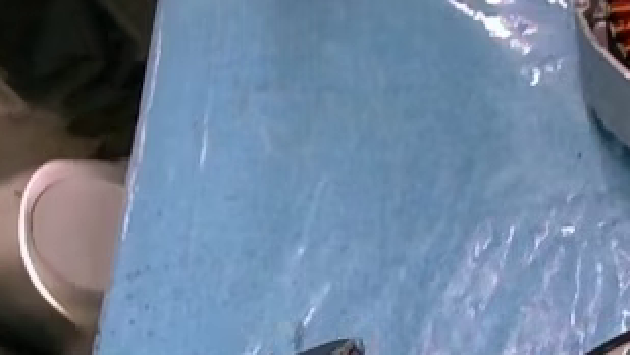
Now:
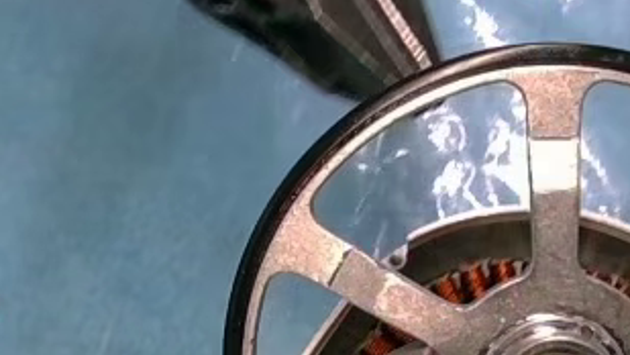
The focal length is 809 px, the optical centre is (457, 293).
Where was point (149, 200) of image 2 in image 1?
out of view
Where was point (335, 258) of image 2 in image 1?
moved
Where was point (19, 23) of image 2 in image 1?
out of view
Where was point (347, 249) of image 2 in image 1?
moved
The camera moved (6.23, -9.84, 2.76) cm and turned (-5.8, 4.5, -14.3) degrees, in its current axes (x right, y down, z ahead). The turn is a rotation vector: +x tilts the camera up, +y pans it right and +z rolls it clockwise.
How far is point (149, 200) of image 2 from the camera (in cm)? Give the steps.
Same point in image 1: out of view, so can't triangulate
Estimated depth ≈ 20.7 cm
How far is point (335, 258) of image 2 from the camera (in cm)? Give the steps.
Same point in image 1: it moved, so can't triangulate
Estimated depth ≈ 9.5 cm
